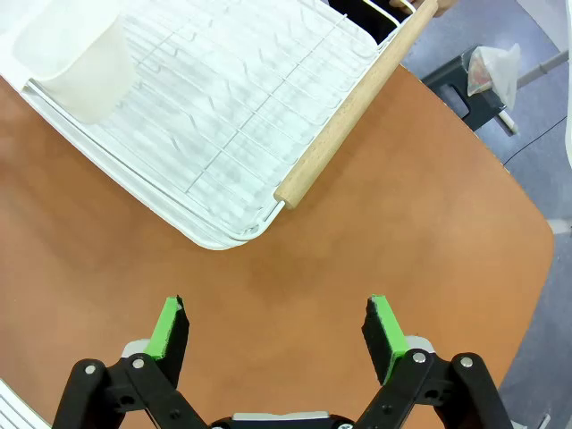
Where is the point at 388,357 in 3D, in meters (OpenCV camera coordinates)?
(0.037, 0.050, 0.107)

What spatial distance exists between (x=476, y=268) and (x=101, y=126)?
45.7cm

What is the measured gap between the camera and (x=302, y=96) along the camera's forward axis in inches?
12.72

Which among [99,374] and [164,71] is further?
[164,71]

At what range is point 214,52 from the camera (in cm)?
31.2

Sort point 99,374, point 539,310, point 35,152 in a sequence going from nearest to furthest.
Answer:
point 99,374 → point 35,152 → point 539,310

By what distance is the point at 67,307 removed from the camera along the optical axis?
0.263 meters

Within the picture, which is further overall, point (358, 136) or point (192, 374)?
point (358, 136)

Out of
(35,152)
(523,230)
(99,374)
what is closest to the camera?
(99,374)

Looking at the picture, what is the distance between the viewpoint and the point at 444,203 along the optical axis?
1.147ft

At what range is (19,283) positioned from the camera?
25.3cm

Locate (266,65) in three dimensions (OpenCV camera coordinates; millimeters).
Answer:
(-21, -168, 321)

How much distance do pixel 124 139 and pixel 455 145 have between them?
38.1cm

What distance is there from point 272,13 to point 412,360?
1.256 feet

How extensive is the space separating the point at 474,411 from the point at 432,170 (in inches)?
12.77

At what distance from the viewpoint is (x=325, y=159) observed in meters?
0.182

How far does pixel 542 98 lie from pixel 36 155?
7.310 ft

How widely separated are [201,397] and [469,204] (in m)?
0.377

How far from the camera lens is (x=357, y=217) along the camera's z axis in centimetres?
32.7

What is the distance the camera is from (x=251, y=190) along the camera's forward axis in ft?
0.988

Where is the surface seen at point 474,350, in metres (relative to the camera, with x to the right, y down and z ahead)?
(0.241, 0.166, 0.343)

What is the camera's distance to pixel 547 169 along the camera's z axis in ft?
4.298

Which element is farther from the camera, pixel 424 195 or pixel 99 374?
pixel 424 195
